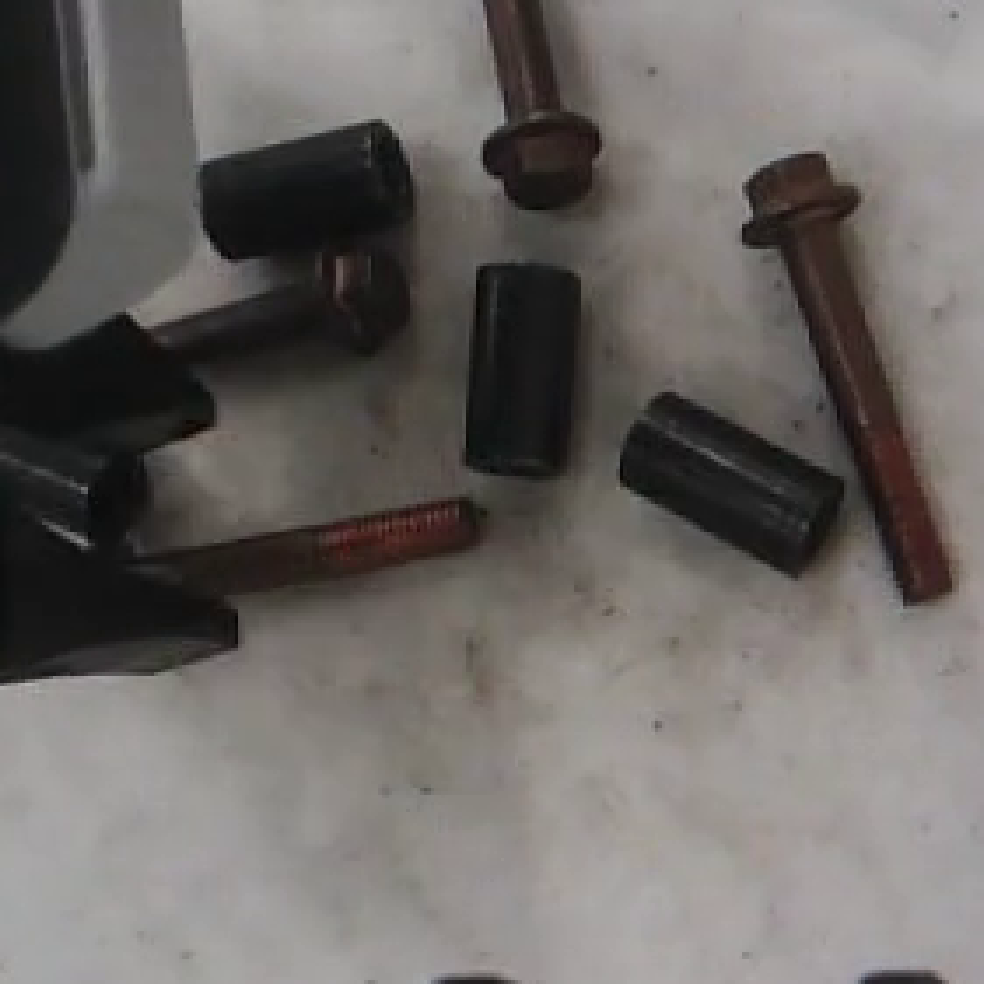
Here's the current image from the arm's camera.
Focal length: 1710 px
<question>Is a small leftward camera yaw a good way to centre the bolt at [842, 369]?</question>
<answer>no</answer>
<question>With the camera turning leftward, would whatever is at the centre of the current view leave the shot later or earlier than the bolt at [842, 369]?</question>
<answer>later</answer>
